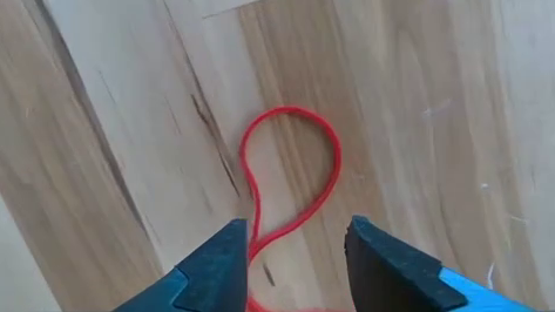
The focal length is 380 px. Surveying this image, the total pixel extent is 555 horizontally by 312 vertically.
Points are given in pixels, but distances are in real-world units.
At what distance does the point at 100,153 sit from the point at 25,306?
0.070 meters

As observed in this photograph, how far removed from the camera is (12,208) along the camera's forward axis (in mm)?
133

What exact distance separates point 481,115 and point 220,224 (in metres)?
0.102

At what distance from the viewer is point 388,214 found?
144mm

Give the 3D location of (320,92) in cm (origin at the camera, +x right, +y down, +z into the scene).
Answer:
(1.5, -2.2, 13.2)

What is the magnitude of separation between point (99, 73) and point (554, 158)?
165mm

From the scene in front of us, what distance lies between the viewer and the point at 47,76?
0.124m

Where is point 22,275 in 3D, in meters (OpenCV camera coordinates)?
(-0.096, 0.045, 0.138)

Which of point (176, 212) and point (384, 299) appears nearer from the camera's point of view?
point (384, 299)

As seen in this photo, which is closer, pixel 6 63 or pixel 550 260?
pixel 6 63

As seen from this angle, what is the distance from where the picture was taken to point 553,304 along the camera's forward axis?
15.8 centimetres

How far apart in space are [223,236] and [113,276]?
7.6 cm

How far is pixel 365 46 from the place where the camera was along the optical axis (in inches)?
5.12

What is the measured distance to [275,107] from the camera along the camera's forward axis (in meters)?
0.132

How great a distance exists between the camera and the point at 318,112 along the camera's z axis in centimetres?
13.4

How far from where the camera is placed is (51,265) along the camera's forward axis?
138mm

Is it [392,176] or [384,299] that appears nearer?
[384,299]

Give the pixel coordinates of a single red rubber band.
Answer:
(289, 175)
